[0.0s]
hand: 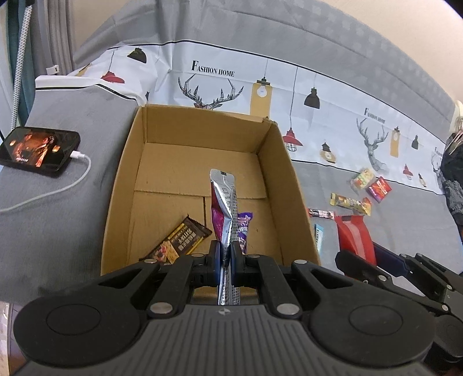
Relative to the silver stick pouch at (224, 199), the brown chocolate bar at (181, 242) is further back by 18.1 centimeters.
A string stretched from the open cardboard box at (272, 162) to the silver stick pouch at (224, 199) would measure 31.0 centimeters.
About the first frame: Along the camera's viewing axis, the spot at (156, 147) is 45.3 centimeters out.
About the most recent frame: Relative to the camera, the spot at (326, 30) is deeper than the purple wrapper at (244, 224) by 11.1 centimeters.
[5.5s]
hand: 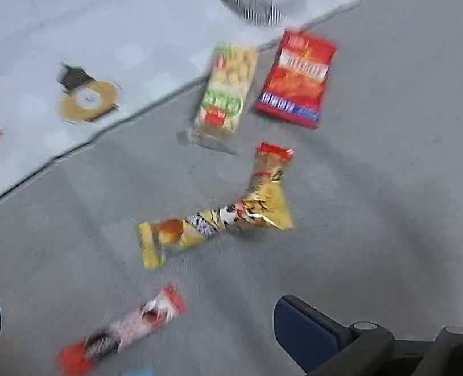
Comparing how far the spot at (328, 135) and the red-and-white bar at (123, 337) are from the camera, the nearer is the red-and-white bar at (123, 337).
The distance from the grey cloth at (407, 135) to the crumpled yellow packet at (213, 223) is 23.6 centimeters.
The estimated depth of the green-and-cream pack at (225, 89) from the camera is 39.3 centimeters.
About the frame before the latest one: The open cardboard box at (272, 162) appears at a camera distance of 43.8 centimeters.
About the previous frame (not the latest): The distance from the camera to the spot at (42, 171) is 20.7 centimeters.
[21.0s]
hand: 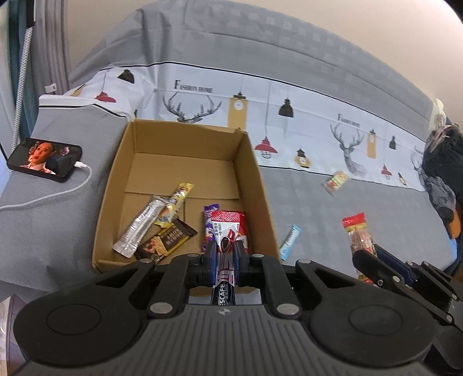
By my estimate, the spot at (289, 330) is 4.9 centimeters from the camera.
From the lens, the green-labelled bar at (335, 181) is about 63.9 centimeters away.
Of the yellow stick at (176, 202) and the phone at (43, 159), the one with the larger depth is the yellow stick.
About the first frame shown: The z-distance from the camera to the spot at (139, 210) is 36.4 centimeters.
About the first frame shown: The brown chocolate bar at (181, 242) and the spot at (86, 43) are 66.1 centimeters apart.
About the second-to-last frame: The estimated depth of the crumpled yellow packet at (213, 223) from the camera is 33.6 centimeters.
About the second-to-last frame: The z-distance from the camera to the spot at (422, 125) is 43.0 centimeters.
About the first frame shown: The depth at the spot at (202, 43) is 48.6 centimeters.
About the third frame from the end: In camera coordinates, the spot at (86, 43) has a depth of 43.6 centimeters.
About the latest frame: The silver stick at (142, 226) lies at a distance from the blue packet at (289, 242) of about 33.1 centimeters.
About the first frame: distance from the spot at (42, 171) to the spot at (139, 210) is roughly 19.0 centimeters
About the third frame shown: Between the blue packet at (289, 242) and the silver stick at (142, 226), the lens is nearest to the silver stick.
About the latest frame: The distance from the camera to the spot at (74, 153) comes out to 29.4 centimeters.
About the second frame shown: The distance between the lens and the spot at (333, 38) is 48.7 centimeters.
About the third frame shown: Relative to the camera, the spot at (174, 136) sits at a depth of 49.5 centimeters.
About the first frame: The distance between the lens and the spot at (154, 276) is 8.4 centimeters.
